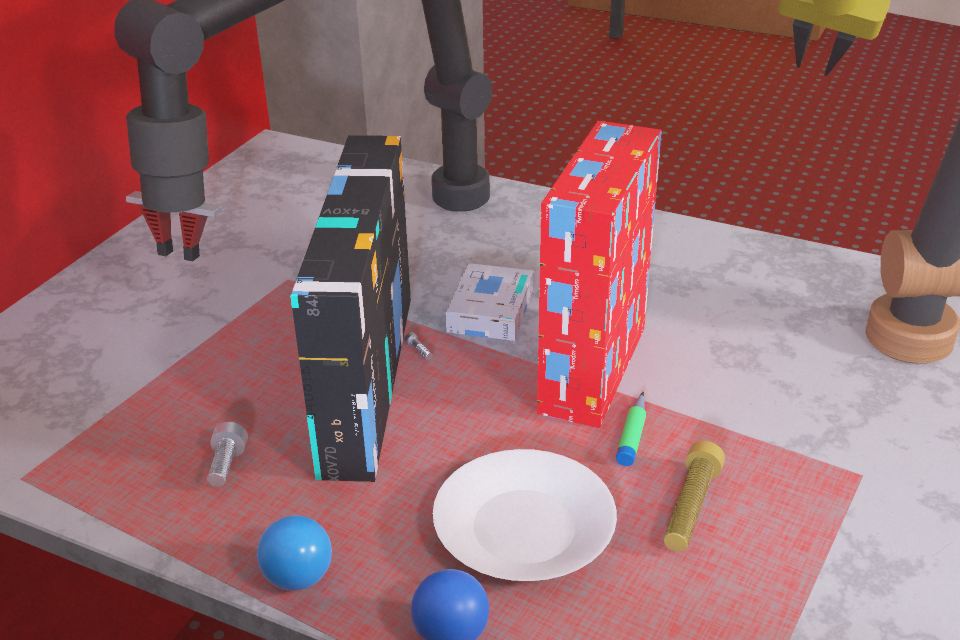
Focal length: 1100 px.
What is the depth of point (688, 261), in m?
1.235
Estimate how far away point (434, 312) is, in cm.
116.0
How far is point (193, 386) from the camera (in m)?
1.062
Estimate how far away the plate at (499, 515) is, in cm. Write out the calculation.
Physical size ≈ 14.7 cm
Opposite edges: (433, 515), (616, 515)
Size in the image = 616 − 433 = 183 px
Distance from the camera = focal length × physical size / size in the image = 1100 × 14.7 / 183 = 88.4 cm
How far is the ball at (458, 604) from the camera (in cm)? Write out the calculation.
Physical size ≈ 5.5 cm
Opposite edges: (411, 604), (488, 604)
Size in the image = 488 − 411 = 77 px
Distance from the camera = focal length × physical size / size in the image = 1100 × 5.5 / 77 = 78.6 cm
